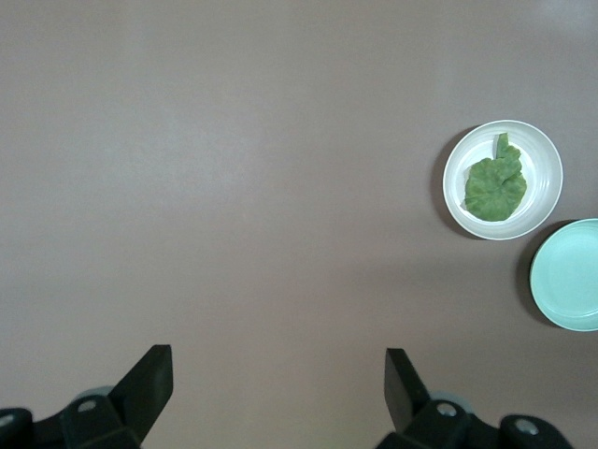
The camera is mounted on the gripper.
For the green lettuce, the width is 0.115 metres.
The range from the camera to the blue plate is 0.634 metres.
